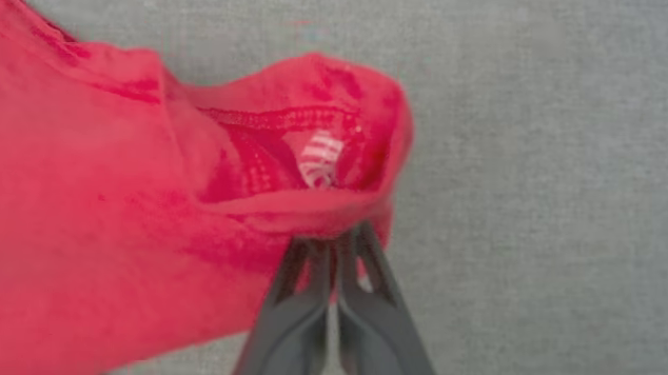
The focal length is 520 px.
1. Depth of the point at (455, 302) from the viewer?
7.2 in
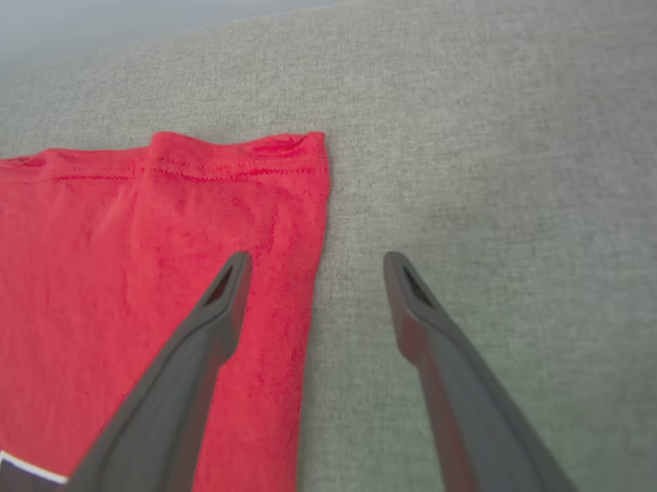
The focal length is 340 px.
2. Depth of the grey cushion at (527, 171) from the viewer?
5.5 in
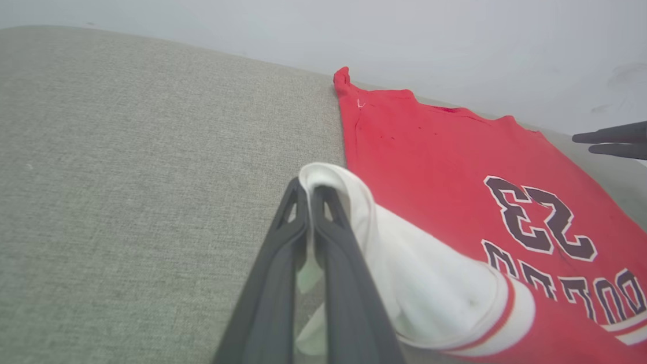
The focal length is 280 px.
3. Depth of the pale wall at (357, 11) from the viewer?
18.9 in
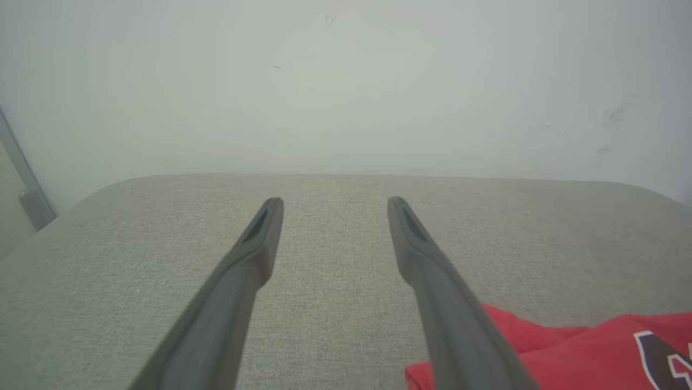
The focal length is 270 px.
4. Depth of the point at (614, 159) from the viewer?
27.5 in
